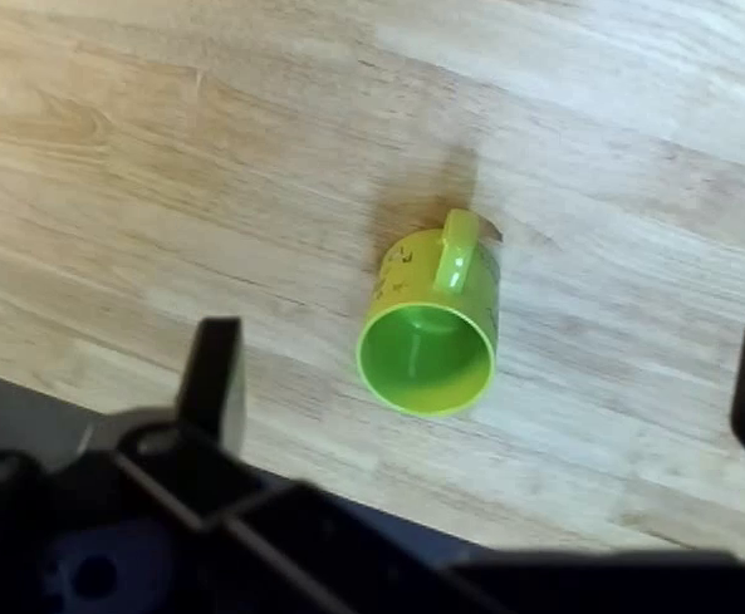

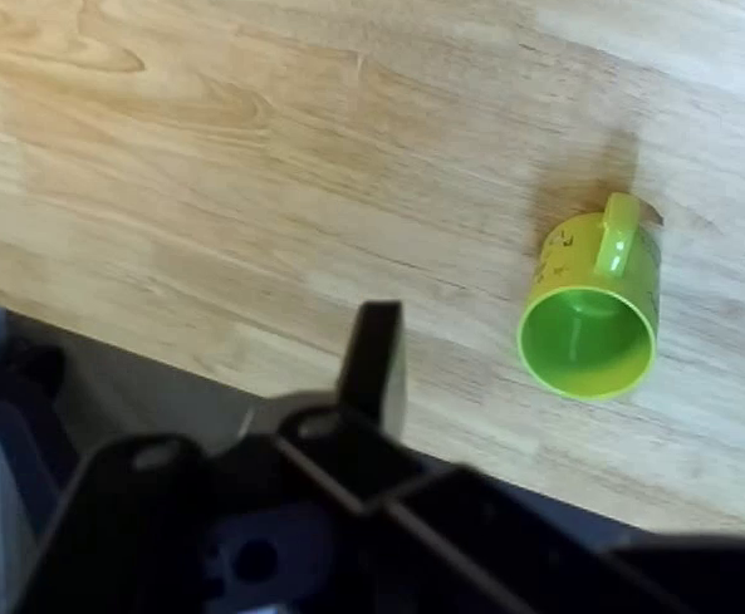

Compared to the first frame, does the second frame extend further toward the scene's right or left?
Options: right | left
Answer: left
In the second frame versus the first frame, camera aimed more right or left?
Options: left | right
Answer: left
